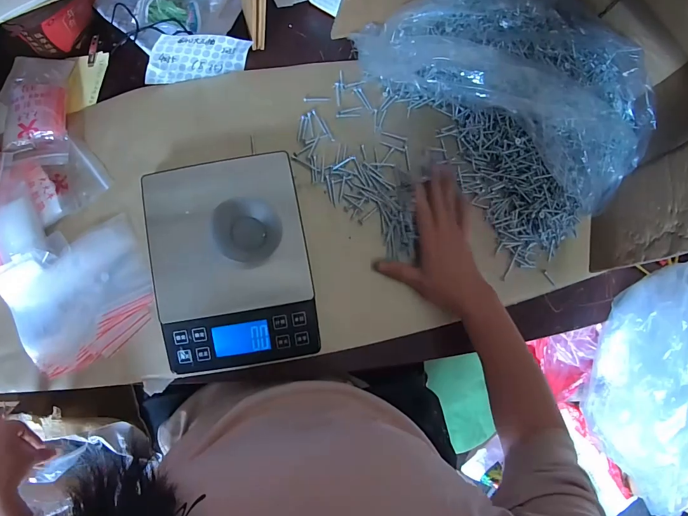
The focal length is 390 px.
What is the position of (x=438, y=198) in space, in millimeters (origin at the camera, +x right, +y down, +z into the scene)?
(115, -70, 453)

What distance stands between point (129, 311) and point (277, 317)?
0.167 meters

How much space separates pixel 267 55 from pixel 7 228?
1.278 ft

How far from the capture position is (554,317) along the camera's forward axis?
0.511 meters

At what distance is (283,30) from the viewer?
469 millimetres

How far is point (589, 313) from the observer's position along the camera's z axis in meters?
0.527

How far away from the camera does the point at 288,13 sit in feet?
1.559

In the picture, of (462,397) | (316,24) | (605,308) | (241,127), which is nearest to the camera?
(241,127)

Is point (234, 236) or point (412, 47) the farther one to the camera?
point (412, 47)

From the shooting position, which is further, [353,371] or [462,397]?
[462,397]

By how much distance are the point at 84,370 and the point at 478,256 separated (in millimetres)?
493

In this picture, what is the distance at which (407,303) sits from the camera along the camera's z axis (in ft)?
1.438

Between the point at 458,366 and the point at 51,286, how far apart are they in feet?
2.265

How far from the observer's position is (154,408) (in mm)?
442

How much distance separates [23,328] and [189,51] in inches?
15.31

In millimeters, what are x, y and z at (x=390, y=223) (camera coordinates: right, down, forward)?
(55, -39, 458)

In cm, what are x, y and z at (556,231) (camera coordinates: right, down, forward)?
(29.7, -3.6, 48.2)

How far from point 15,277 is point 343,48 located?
0.512 metres

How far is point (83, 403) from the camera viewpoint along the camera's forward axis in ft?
1.548

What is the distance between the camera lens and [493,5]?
0.433m

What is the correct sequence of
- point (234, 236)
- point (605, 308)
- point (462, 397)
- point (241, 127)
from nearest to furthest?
point (234, 236) < point (241, 127) < point (605, 308) < point (462, 397)

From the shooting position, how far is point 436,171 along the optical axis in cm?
46.1

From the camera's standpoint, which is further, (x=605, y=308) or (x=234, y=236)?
(x=605, y=308)
